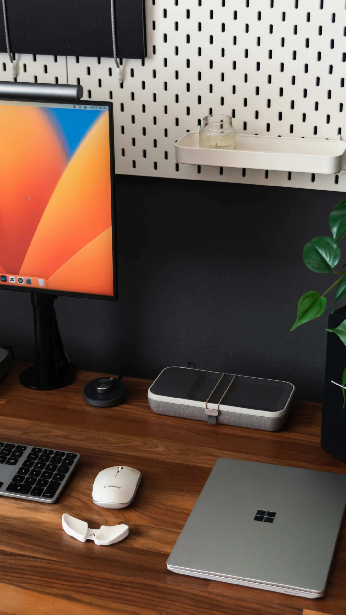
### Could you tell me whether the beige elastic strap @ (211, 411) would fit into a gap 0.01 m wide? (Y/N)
N

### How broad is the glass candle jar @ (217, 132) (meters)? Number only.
0.07

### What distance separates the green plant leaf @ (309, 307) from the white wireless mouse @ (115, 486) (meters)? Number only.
0.44

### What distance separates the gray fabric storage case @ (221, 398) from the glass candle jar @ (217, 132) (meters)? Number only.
0.50

